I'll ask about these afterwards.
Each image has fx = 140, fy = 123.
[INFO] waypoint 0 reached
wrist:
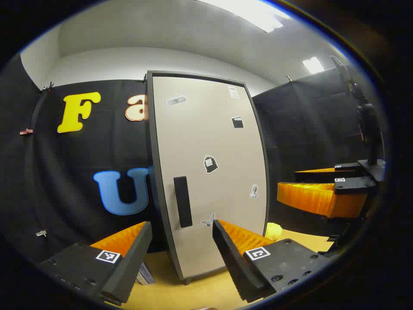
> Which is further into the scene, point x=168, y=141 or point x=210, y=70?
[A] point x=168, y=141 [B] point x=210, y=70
B
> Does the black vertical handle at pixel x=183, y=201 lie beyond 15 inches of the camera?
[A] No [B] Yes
A
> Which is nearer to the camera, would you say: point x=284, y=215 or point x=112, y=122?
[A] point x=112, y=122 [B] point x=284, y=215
A
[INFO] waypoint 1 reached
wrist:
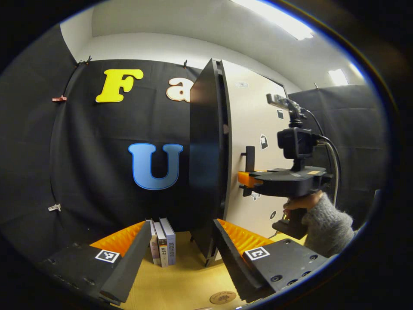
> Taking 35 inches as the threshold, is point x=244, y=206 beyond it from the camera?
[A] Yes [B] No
B
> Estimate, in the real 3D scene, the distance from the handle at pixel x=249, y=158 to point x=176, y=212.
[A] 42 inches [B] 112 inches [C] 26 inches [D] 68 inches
C
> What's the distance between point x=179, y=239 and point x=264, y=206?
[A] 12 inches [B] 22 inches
B
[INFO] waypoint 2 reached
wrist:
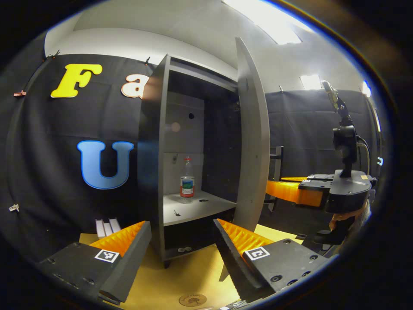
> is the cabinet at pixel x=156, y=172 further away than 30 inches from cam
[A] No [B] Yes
A
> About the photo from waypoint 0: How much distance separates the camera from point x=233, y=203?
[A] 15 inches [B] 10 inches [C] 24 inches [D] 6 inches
A
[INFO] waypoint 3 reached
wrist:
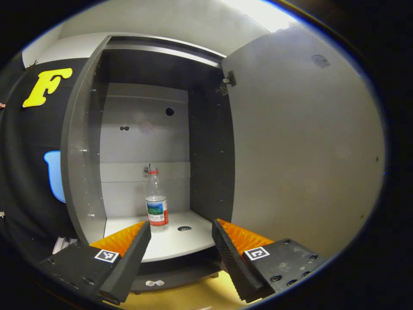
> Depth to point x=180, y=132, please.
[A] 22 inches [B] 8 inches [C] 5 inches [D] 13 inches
A
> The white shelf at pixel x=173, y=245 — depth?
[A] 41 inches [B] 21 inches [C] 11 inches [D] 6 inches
C
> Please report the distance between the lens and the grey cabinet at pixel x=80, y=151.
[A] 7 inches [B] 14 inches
A
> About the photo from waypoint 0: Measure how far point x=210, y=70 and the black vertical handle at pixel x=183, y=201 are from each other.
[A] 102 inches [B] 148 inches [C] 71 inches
C
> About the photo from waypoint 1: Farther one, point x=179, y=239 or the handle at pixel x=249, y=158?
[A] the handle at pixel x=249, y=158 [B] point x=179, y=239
B
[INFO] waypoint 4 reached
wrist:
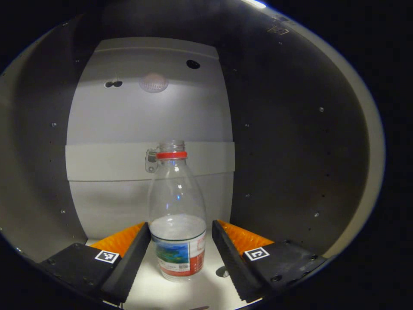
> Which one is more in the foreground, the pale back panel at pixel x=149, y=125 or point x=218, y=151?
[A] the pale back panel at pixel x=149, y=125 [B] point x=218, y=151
A
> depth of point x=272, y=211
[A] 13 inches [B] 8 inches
B
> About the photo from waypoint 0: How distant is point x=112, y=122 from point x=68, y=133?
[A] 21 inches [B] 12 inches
B
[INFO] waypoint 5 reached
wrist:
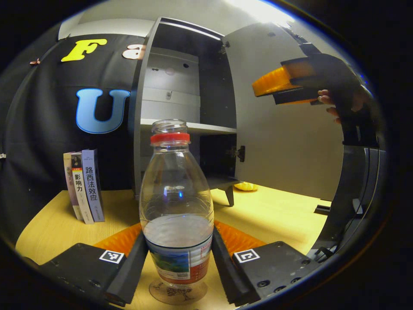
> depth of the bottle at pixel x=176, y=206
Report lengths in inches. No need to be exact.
3 inches.
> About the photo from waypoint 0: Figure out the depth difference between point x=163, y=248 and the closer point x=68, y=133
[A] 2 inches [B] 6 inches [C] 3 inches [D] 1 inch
B
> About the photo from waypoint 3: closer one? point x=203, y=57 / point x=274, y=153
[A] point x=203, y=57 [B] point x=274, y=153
B
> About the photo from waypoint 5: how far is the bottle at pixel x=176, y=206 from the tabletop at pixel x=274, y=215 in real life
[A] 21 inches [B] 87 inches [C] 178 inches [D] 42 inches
A
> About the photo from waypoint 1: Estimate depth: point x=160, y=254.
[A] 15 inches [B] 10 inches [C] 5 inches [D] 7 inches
A
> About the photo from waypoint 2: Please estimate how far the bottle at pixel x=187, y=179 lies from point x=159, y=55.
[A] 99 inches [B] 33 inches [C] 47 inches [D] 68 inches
C
